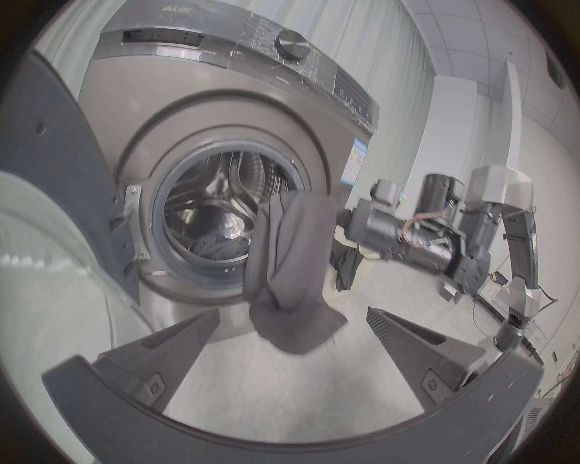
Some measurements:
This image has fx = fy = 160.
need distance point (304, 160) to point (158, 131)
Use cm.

Straight line: 26 cm.

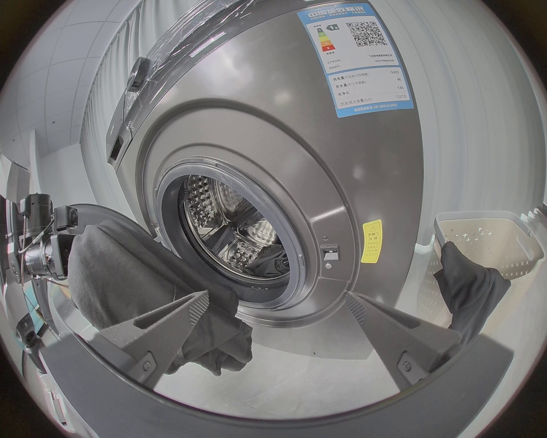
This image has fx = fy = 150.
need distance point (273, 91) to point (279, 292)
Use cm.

Straight line: 32 cm.

